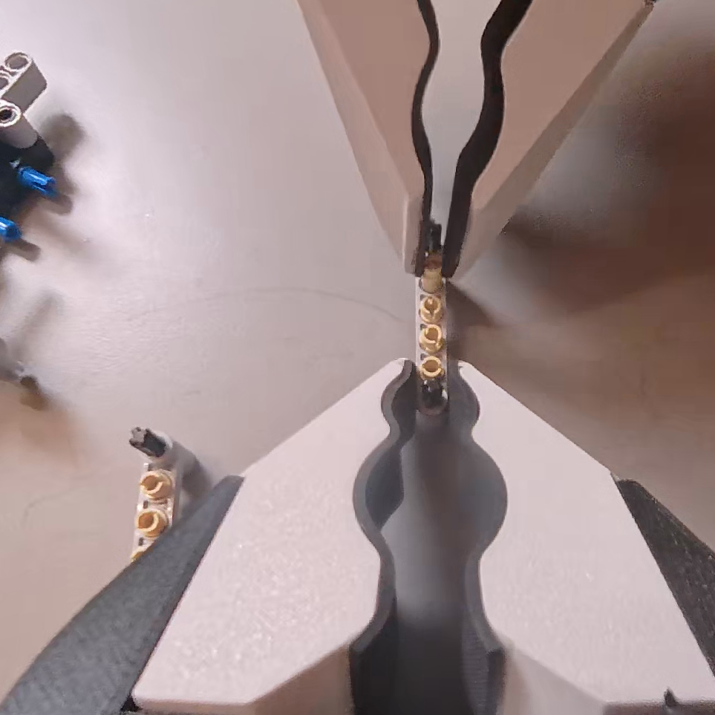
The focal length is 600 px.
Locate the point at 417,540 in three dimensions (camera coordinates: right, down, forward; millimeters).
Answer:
(15, 45, 139)

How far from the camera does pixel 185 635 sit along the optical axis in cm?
7.1

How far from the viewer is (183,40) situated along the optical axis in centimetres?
20.4

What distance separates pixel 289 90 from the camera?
0.195 metres

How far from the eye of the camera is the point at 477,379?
12.0cm

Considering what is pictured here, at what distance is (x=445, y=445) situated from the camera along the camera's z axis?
0.148 meters

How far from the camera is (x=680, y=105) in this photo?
0.186 m

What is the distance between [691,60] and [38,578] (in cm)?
23.8

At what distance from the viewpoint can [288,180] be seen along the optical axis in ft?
0.597

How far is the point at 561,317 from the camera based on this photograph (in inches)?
6.32

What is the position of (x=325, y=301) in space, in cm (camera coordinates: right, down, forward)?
(-0.7, -1.4, 16.6)

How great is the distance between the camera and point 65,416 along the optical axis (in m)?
0.157

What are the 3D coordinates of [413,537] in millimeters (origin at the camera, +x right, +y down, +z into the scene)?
(14, 44, 140)
